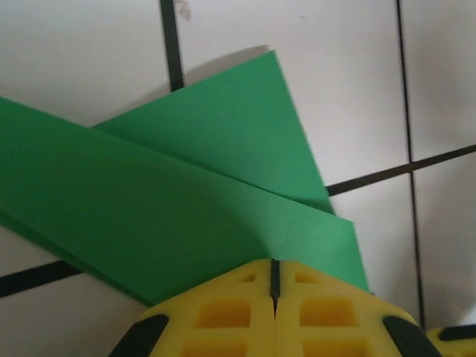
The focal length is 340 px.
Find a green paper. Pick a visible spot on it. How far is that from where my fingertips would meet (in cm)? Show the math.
Where the fingertips would meet: at (275, 277), depth ≈ 9.4 cm
Green paper: at (152, 222), depth ≈ 7.5 cm
Forward = object depth − fingertip depth = 7.5 − 9.4 = -1.9 cm
Right of the fingertips ≈ -2.8 cm
Down from the fingertips ≈ -1.9 cm
Straight-line distance = √(forward² + right² + down²) = √((-1.9)² + (-2.8)² + (-1.9)²) = 3.9 cm
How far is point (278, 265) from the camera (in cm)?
8.6
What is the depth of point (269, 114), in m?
0.098
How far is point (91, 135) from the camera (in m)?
0.069
